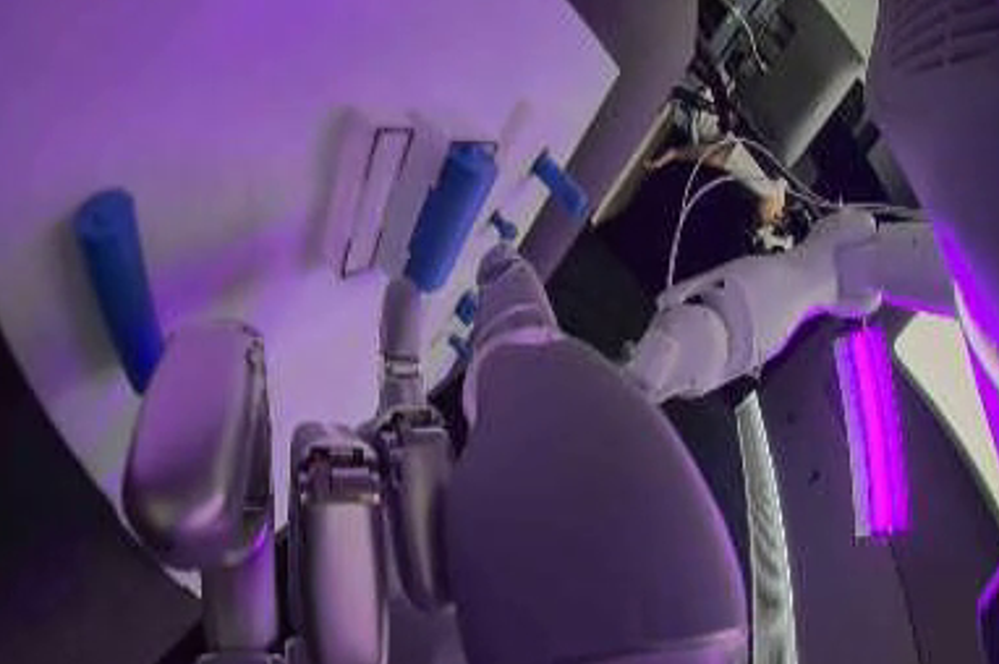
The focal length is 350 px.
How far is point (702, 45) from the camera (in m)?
0.514
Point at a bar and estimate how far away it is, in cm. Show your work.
Location: (448, 215)
Opposite edges: (425, 204), (473, 226)
Span in pixels = sqrt((473 - 425)**2 + (226 - 204)**2) = 53 px
True span ~ 2.2 cm
Depth = focal length * true span / span in pixels = 350 * 2.2 / 53 = 14.5 cm
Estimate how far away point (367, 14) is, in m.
0.078
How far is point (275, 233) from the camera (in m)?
0.107
